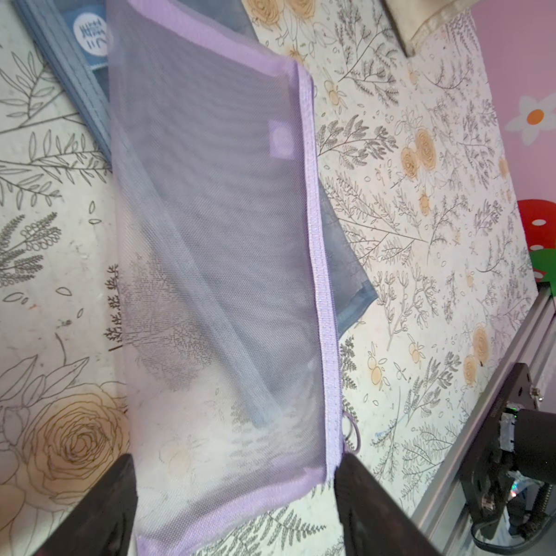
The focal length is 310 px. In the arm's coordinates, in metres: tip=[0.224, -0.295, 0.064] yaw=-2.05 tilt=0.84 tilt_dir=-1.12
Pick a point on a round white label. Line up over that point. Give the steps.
Round white label: pixel (91, 30)
Going straight down, the gripper lands at: (175, 427)
Offset right in the image ~ -0.047 m
Offset up in the image ~ 0.158 m
Image right, in the arm's axes = (cos(yaw), sin(yaw)) = (cos(-2.05), sin(-2.05)) = (-0.461, -0.887)
Image up, in the arm's axes = (-sin(yaw), cos(yaw)) = (0.887, -0.461)
Move = offset right * image right + offset up * image up = -0.047 * (-0.461, -0.887) + 0.158 * (0.887, -0.461) = (0.162, -0.031) m
Target = tip + move = (0.224, -0.295) + (0.162, -0.031) = (0.386, -0.326) m
Distance to move = sqrt(0.162**2 + (-0.031)**2) = 0.165 m
Already lined up (within 0.02 m)? 0.165 >= 0.02, so no
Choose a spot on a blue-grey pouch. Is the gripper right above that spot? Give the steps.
Blue-grey pouch: pixel (67, 72)
Going straight down, the gripper lands at: (175, 427)
Offset right in the image ~ -0.054 m
Offset up in the image ~ 0.136 m
Image right, in the arm's axes = (cos(yaw), sin(yaw)) = (cos(-2.05), sin(-2.05)) = (-0.461, -0.887)
Image up, in the arm's axes = (-sin(yaw), cos(yaw)) = (0.887, -0.461)
Move = offset right * image right + offset up * image up = -0.054 * (-0.461, -0.887) + 0.136 * (0.887, -0.461) = (0.146, -0.015) m
Target = tip + move = (0.224, -0.295) + (0.146, -0.015) = (0.370, -0.310) m
Distance to move = sqrt(0.146**2 + (-0.015)**2) = 0.147 m
Lined up (within 0.02 m)? 0.147 >= 0.02, so no
